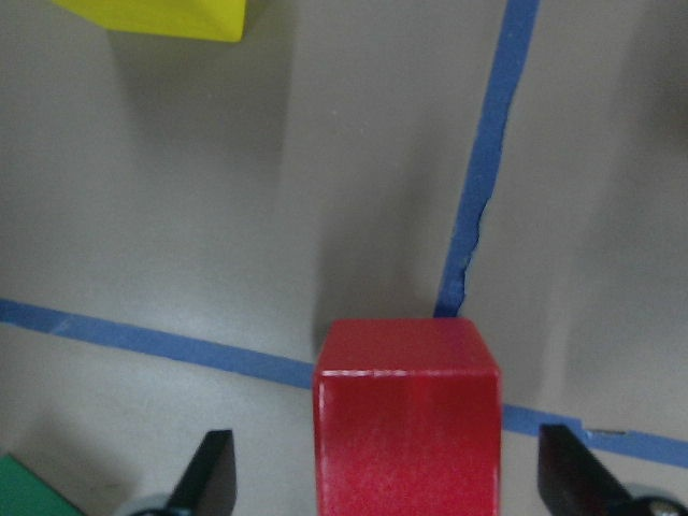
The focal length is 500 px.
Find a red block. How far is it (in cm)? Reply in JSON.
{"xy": [406, 411], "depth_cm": 12.9}
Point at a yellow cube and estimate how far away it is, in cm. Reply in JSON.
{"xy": [216, 20], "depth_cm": 14.3}
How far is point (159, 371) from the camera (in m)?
0.191
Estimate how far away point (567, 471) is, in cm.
12.7
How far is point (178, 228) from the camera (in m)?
0.180
